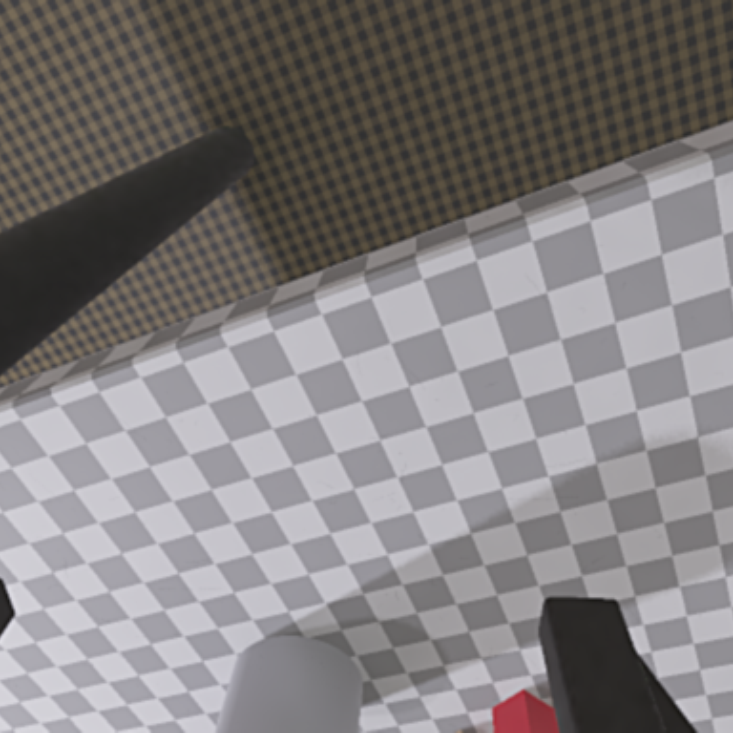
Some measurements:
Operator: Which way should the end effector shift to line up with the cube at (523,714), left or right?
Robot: right
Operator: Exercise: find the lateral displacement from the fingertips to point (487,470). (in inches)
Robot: 2.1 in to the right
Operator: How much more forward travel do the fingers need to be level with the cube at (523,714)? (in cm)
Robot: 12.6 cm
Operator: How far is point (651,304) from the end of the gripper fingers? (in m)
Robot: 0.173 m
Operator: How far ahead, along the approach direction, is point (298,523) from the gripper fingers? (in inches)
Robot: 5.5 in
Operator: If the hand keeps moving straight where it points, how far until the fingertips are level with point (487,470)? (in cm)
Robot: 13.9 cm
